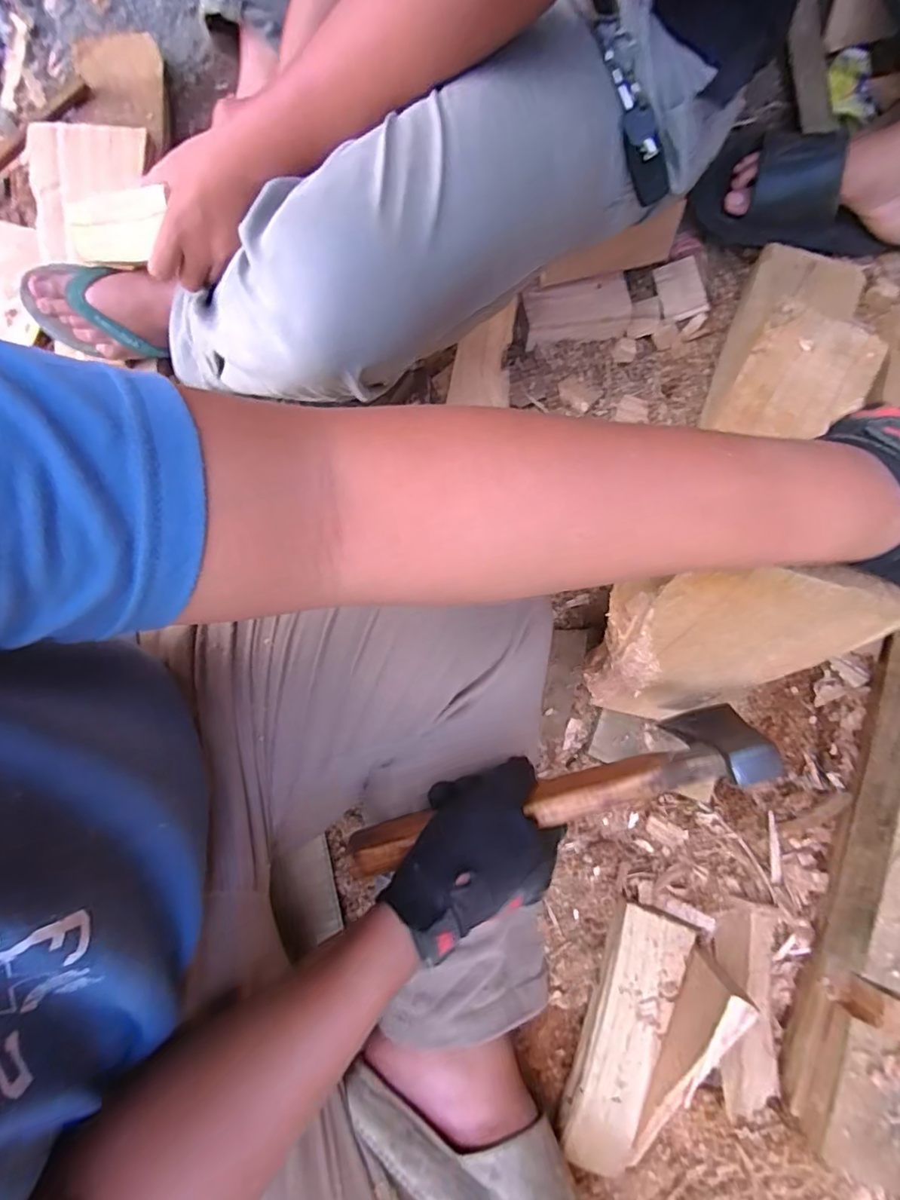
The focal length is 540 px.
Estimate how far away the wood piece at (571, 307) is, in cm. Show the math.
Edge pixels: (527, 324), (632, 303)
Real span ≈ 13.3 cm
Span in pixels = √((632 - 527)² + (324 - 303)²) = 107 px
Distance = focal length × real span / span in pixels = 540 × 13.3 / 107 = 67.1 cm
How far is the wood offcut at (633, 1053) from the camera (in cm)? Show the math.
Edge pixels: (657, 914), (586, 1172)
Real span ≈ 24.0 cm
Span in pixels = √((657 - 586)² + (1172 - 914)²) = 268 px
Distance = focal length × real span / span in pixels = 540 × 24.0 / 268 = 48.4 cm
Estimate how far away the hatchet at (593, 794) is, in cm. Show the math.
Edge pixels: (349, 840), (769, 741)
Real span ≈ 32.2 cm
Span in pixels = √((769 - 349)² + (840 - 741)²) = 432 px
Distance = focal length × real span / span in pixels = 540 × 32.2 / 432 = 40.2 cm
